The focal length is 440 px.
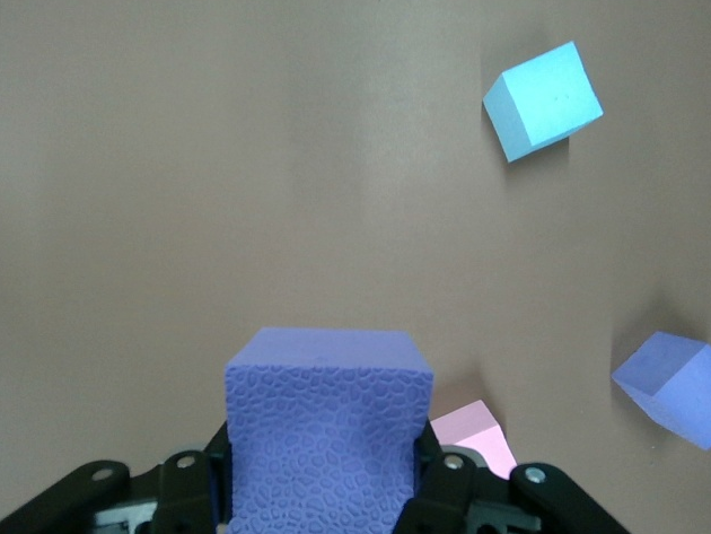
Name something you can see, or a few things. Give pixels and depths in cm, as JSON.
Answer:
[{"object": "purple matte foam cube", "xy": [328, 430], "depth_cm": 12.7}]

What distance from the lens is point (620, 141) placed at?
0.39 m

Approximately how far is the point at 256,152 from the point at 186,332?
17.8 cm

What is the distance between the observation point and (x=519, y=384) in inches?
15.64

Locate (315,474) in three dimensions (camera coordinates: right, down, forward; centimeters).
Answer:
(-1.2, 6.1, 12.8)

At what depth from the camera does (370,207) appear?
396 mm

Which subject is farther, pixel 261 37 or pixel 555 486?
pixel 261 37

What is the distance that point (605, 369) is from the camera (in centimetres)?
39.4

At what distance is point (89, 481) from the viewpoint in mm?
103

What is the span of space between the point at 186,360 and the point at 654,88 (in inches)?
19.21

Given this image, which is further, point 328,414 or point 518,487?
point 328,414

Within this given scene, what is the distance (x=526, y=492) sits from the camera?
10.0cm

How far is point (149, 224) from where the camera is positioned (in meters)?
0.40

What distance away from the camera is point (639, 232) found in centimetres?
38.8

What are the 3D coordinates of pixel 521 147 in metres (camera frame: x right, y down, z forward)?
(0.134, -0.097, 0.352)

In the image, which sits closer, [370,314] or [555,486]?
[555,486]

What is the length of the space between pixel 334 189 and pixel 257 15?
0.559 feet

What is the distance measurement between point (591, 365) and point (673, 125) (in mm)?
225
